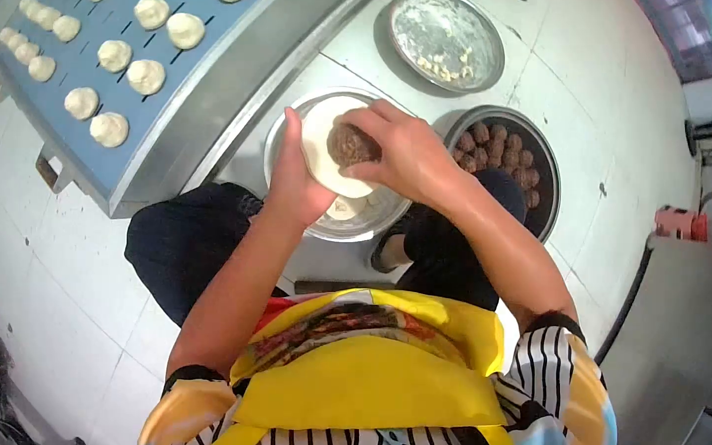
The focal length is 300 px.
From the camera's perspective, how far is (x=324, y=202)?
34.9cm

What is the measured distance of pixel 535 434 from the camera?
164 mm

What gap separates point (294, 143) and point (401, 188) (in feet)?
0.39

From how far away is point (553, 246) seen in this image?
0.95 meters

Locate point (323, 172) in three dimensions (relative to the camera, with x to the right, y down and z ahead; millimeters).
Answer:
(-36, -57, 342)

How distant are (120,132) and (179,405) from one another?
1.520 feet

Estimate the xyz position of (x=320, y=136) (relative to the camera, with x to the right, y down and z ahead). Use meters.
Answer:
(-0.039, -0.099, 0.339)

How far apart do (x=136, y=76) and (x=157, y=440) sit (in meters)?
0.53

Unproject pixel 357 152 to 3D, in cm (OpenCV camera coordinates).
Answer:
(0.2, -7.5, 31.7)

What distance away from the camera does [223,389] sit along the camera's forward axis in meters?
0.24

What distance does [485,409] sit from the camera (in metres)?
0.21

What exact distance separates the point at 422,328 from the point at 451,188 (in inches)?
8.68

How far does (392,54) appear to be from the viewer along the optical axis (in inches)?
32.28

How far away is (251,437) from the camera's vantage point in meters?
0.18

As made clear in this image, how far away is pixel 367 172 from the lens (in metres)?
0.31

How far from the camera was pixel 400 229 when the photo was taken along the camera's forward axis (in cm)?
79.6
